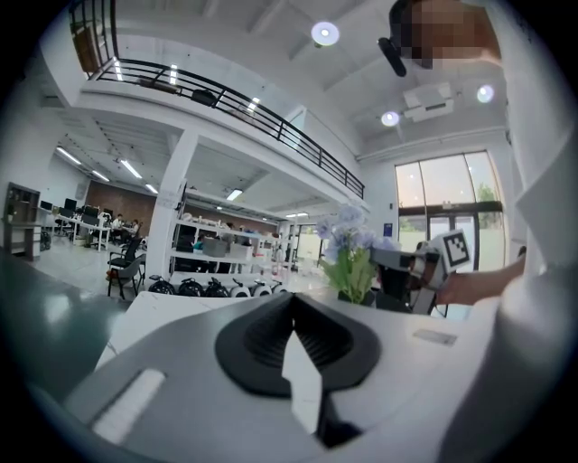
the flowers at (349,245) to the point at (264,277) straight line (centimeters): 242.5
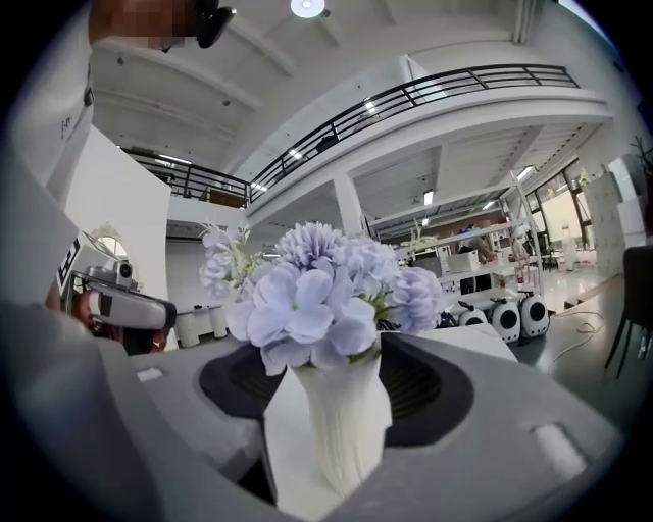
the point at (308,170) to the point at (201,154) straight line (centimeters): 526.5
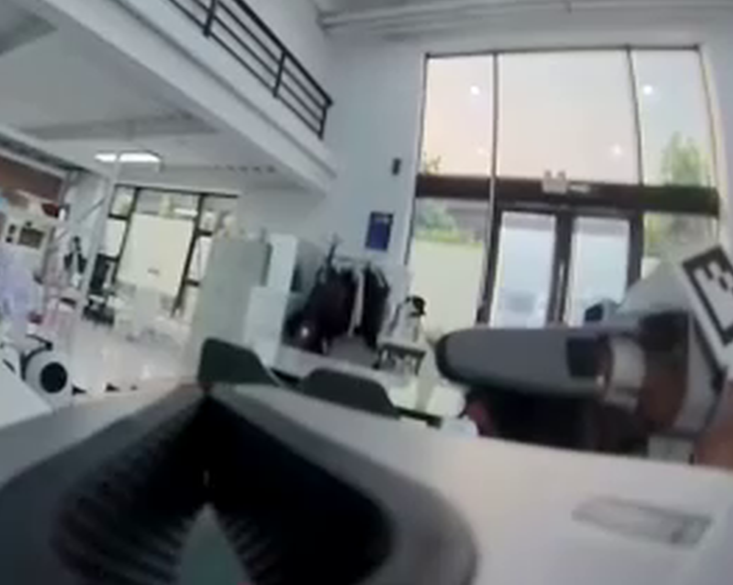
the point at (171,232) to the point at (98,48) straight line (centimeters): 408.1
